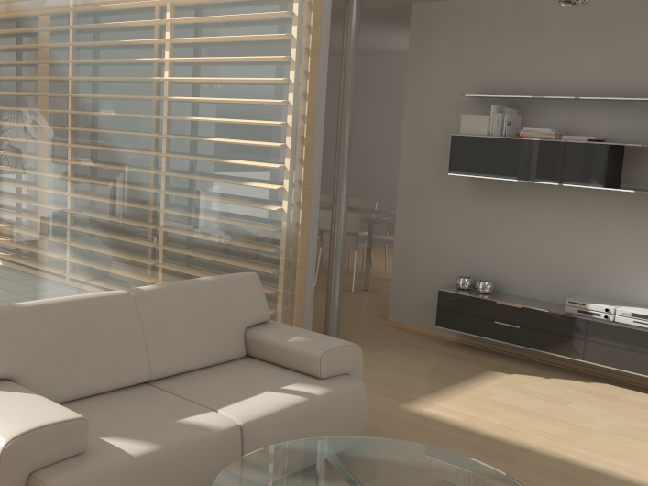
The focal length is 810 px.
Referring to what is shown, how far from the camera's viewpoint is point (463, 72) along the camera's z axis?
6.47m

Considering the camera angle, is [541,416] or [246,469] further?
[541,416]

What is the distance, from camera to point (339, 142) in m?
6.14

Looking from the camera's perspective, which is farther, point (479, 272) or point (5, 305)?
point (479, 272)

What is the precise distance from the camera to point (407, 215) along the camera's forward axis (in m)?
6.89

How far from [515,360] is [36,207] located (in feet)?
12.1

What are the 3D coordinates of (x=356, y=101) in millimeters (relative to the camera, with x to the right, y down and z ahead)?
(476, -2054, 11837)

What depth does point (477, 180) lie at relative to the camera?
646 cm

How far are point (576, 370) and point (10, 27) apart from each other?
4443mm

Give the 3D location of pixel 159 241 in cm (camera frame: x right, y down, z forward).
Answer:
(-100, -1, 493)

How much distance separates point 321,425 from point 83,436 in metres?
1.23

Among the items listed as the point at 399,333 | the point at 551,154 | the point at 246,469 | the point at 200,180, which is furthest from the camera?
the point at 399,333

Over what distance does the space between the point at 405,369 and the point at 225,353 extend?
198cm

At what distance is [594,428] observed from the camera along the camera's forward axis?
4.83 metres

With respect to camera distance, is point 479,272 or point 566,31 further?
point 479,272

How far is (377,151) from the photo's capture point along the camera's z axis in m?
11.7

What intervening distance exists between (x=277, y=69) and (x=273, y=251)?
126 cm

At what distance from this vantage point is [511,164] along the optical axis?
5.94 m

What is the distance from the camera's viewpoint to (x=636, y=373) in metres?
5.48

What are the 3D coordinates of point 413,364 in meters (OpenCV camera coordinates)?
(0.65, 0.88, 5.90)

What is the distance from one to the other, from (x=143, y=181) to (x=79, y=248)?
22.4 inches

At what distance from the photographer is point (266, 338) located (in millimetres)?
4218

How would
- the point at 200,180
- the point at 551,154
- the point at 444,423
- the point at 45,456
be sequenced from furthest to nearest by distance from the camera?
the point at 551,154, the point at 200,180, the point at 444,423, the point at 45,456
